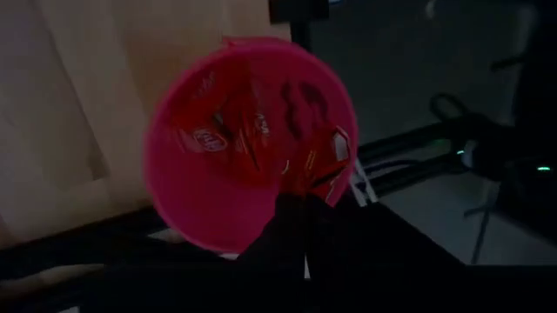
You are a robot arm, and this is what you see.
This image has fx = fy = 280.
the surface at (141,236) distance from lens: 26.9 centimetres
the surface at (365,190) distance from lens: 25.1 centimetres
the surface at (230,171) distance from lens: 28.0 centimetres
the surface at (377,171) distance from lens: 36.6 centimetres
